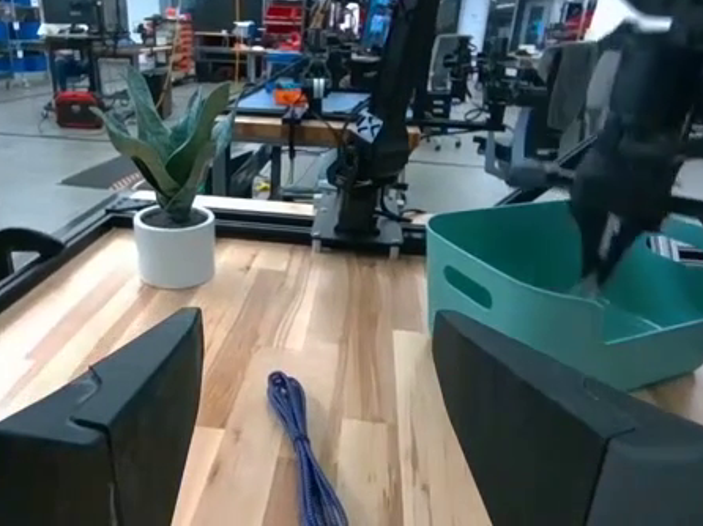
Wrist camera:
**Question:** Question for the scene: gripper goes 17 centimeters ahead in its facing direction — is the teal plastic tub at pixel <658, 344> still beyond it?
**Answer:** yes

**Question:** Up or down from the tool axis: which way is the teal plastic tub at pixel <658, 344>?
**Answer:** down

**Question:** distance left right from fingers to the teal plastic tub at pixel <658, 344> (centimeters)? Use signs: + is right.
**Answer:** 29.4

